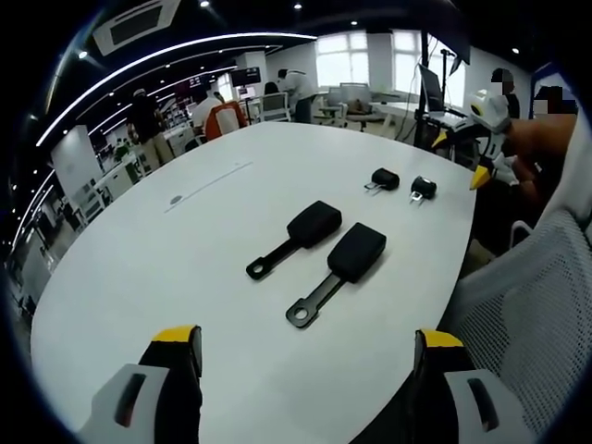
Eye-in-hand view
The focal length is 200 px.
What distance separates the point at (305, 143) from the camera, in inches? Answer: about 23.3 inches
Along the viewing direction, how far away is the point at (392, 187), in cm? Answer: about 36.6 centimetres
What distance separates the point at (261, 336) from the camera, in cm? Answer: about 18.8 centimetres
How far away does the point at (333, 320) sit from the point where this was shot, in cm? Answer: about 19.7 centimetres
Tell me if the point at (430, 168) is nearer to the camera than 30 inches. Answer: yep
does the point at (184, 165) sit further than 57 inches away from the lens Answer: nope
